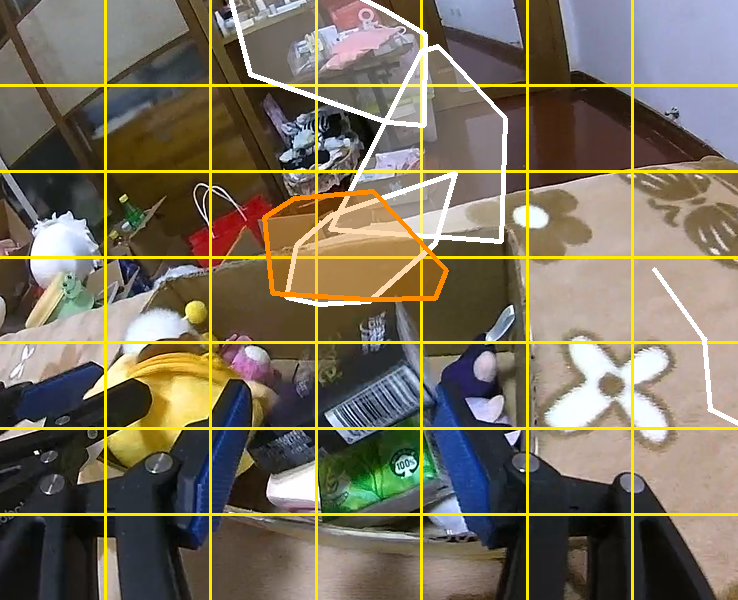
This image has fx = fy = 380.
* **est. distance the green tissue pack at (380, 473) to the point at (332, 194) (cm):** 115.2
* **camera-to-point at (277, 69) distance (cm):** 121.2
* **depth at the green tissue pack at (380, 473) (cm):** 13.8
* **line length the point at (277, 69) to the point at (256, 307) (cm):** 130.8
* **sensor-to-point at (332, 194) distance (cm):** 120.8
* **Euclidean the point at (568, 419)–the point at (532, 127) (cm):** 158.7
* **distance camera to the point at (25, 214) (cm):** 114.8
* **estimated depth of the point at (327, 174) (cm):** 116.3
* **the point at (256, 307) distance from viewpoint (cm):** 26.1
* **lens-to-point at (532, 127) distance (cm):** 143.3
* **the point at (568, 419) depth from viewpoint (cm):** 20.5
